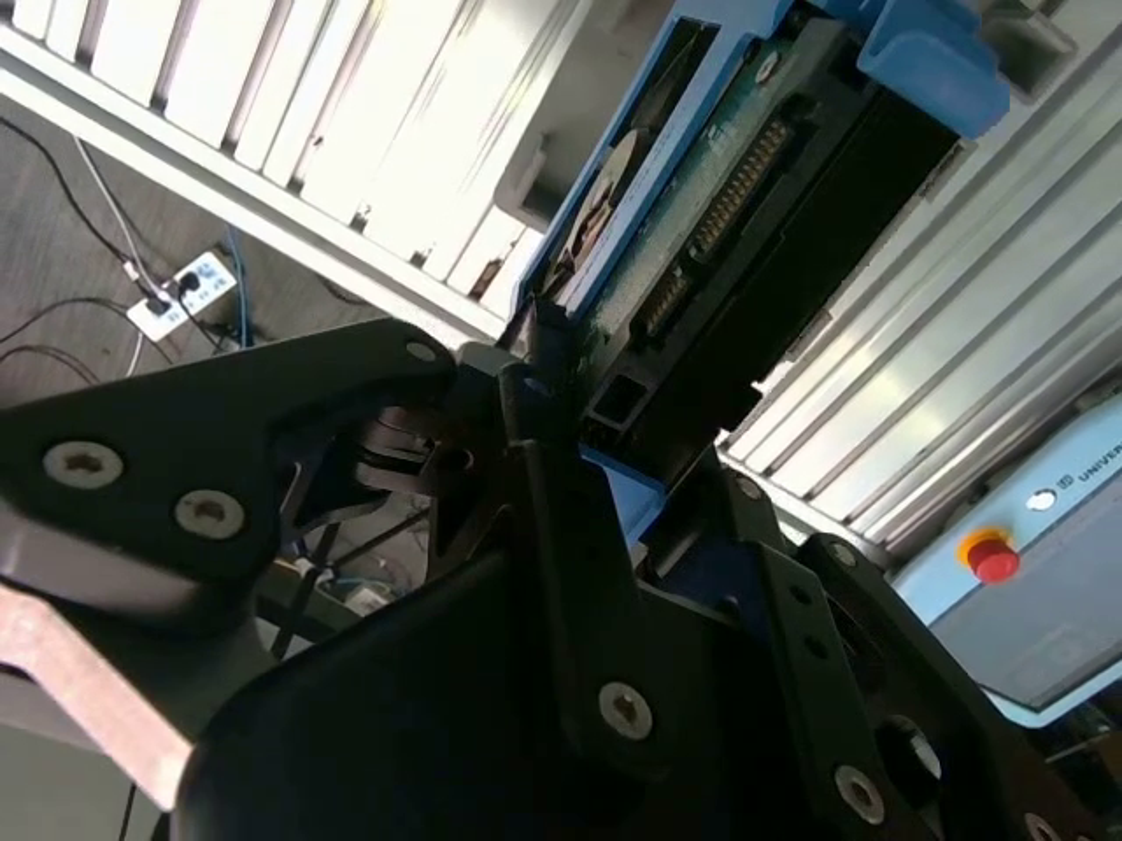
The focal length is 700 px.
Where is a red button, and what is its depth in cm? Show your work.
Pixel: (991, 559)
Opposite edges: (981, 540), (1005, 579)
Apparent size = √((1005 − 981)² + (579 − 540)²) = 46 px
True size ≈ 3.0 cm
Depth = focal length × true size ÷ apparent size = 700 × 3.0 ÷ 46 = 45.7 cm
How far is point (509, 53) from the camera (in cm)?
36.1
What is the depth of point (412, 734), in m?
0.061
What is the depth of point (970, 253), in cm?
40.8
